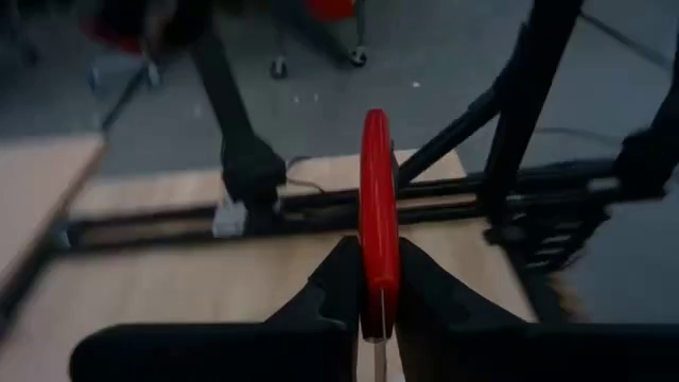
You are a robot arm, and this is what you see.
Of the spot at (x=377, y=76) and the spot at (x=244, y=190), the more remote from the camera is the spot at (x=377, y=76).
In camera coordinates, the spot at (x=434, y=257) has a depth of 507 mm.
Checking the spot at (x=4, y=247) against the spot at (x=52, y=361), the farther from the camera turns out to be the spot at (x=4, y=247).
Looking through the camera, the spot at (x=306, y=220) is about 550 mm away.
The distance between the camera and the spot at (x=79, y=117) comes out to 2233 mm.
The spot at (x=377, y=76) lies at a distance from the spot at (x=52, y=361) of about 2150 mm.
